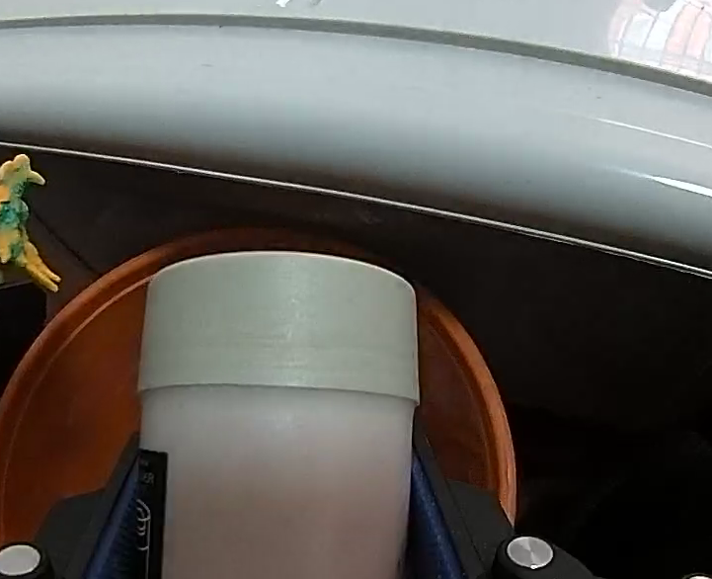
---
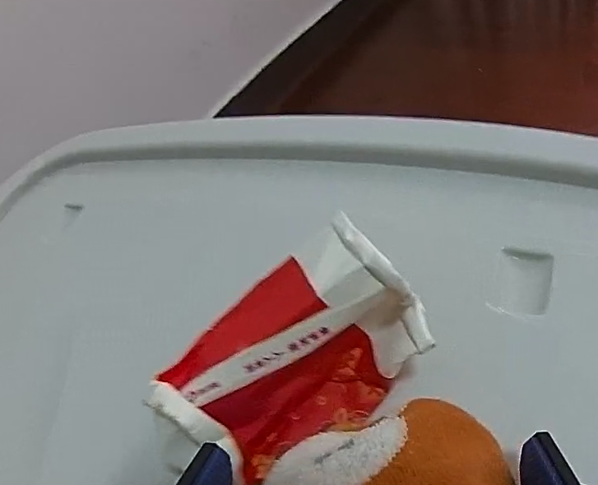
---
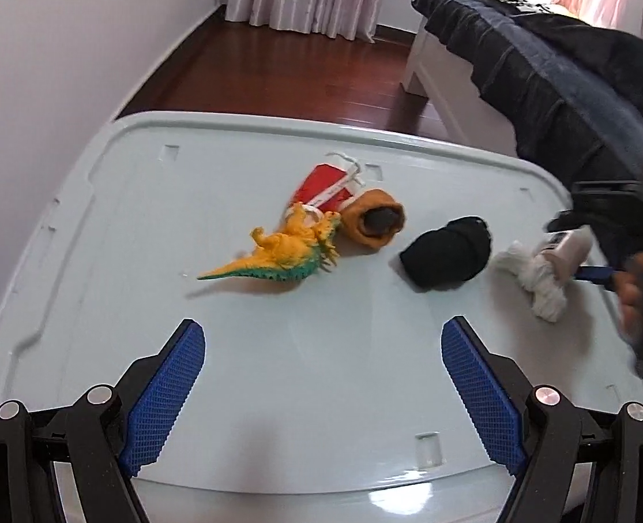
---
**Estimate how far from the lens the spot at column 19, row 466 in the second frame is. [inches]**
6.1 in.

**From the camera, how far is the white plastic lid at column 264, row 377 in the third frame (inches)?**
9.2 in.

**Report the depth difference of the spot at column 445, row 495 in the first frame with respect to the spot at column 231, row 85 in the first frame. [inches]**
-4.5 in.

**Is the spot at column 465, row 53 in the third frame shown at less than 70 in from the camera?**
Yes.

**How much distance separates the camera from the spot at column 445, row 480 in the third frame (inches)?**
8.0 in.

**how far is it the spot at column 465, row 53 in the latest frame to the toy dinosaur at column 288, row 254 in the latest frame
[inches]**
33.4 in.

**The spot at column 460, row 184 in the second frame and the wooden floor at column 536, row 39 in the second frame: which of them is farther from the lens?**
The wooden floor at column 536, row 39 in the second frame.

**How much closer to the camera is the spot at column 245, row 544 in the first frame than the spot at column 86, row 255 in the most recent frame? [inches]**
6.8 in.

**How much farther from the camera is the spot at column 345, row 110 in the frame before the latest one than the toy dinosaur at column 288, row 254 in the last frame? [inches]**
29.8 in.

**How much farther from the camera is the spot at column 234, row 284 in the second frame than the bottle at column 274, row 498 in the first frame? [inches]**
4.1 in.

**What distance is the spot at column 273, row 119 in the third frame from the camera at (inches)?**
15.7 in.

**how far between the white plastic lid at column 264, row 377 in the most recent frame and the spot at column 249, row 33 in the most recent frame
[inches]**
72.9 in.

